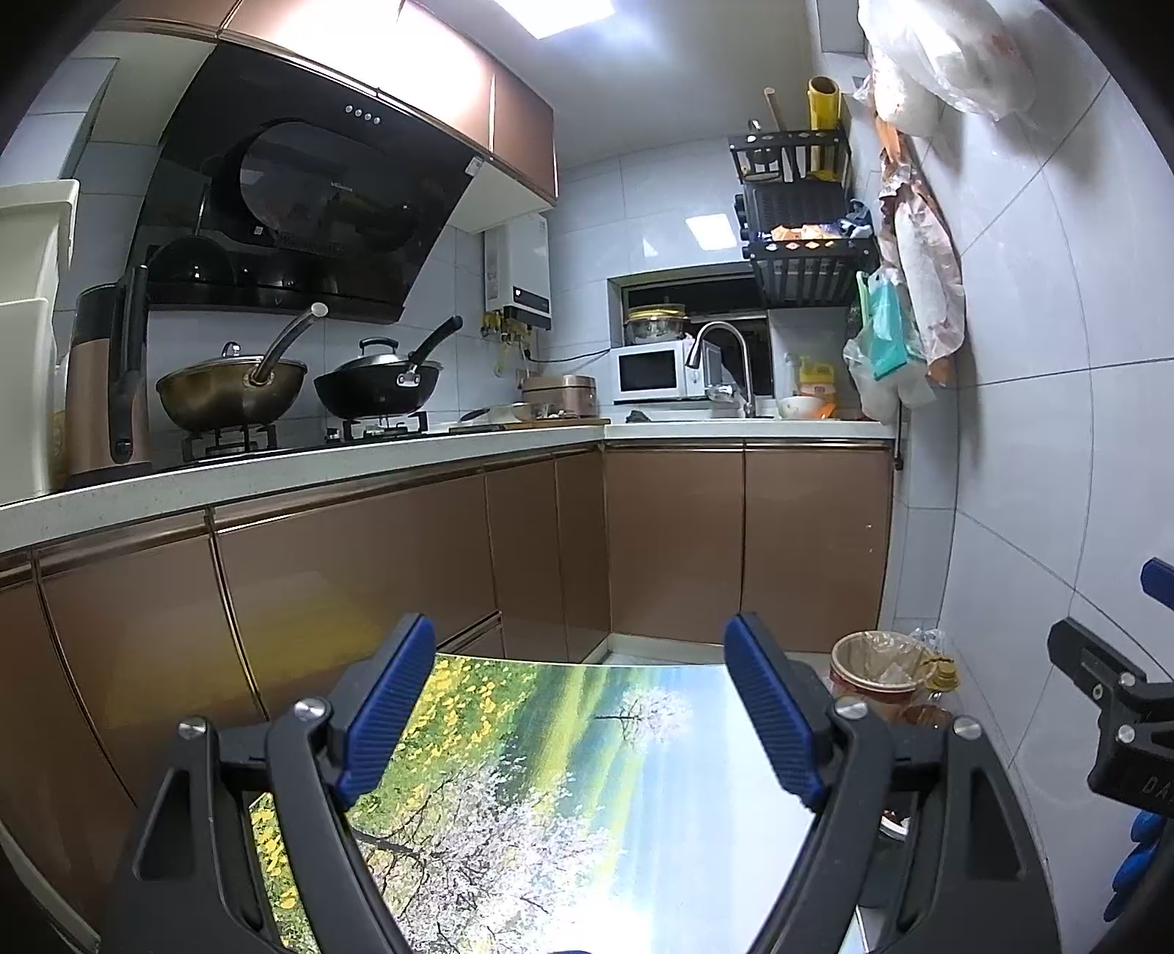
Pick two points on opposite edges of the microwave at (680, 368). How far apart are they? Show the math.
Actual size ≈ 49.2 cm
Endpoints: (612, 373), (723, 366)
Size in the image = sqrt((723 - 612)^2 + (373 - 366)^2) = 111 px
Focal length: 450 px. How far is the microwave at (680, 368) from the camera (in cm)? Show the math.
Depth = focal length * actual size / size in the image = 450 * 49.2 / 111 = 199.5 cm
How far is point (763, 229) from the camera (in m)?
1.168
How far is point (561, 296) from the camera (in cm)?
202.6
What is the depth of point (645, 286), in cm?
203.1
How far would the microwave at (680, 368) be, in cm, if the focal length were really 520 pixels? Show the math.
Depth = focal length * actual size / size in the image = 520 * 49.2 / 111 = 230.5 cm
